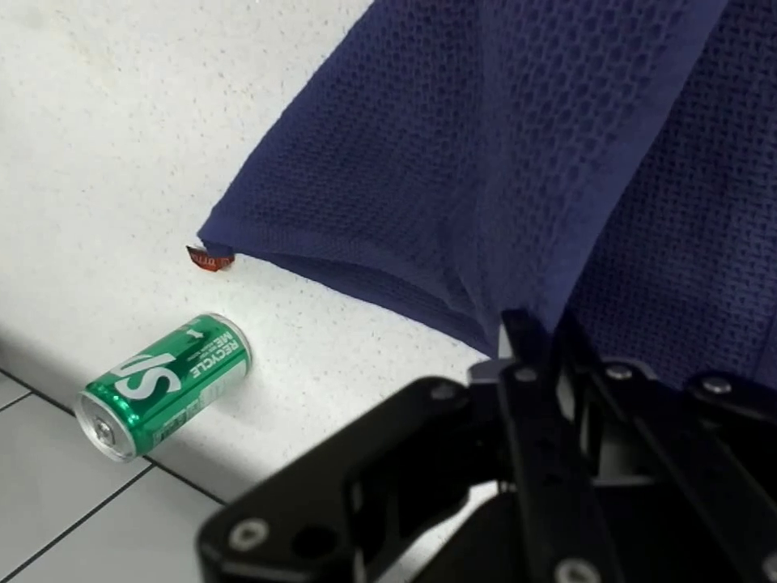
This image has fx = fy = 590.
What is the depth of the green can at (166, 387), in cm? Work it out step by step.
Actual span: about 5.5 cm
Endpoints: (141, 350), (188, 420)
Apparent span = sqrt((188 - 141)^2 + (420 - 350)^2) = 84 px
Distance = focal length * actual span / apparent span = 590 * 5.5 / 84 = 38.6 cm
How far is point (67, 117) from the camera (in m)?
0.428
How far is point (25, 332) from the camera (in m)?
0.623
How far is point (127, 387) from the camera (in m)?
0.367
